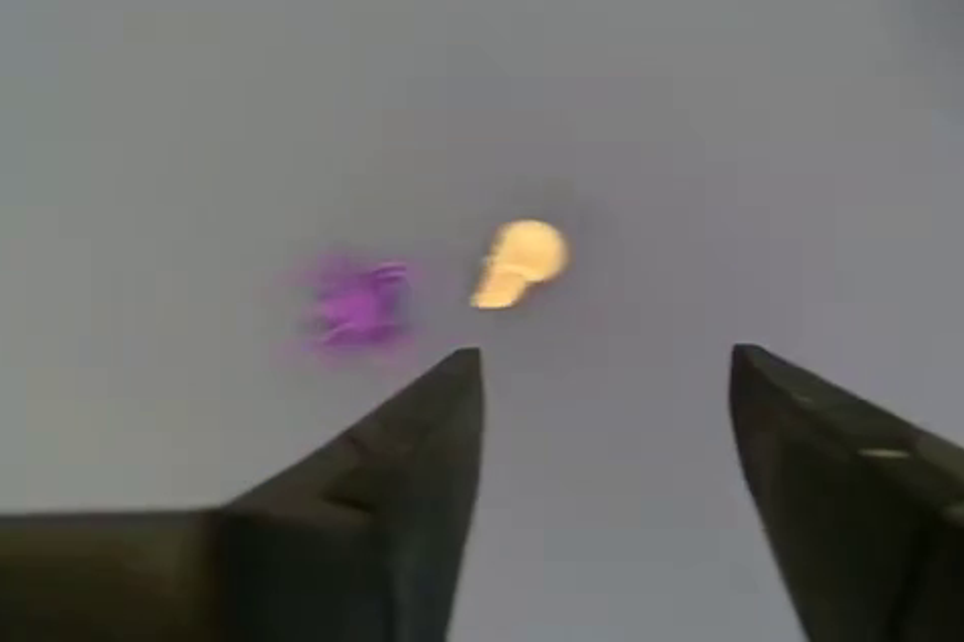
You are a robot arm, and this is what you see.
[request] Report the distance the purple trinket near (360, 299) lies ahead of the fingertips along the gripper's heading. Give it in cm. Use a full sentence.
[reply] Along the tool axis, the purple trinket near (360, 299) sits beyond the tool tip by 5.2 centimetres.
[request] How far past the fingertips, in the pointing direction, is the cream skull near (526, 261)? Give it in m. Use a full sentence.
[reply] Counting only the direction the gripper points, the cream skull near (526, 261) is ahead of the jaw tips by 0.053 metres.
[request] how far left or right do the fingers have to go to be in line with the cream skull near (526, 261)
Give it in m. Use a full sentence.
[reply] In the left-right direction, the cream skull near (526, 261) is displaced from the claw by 0.014 metres to the left.
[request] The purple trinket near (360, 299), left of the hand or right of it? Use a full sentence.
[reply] To center on the purple trinket near (360, 299), the arm must translate left.
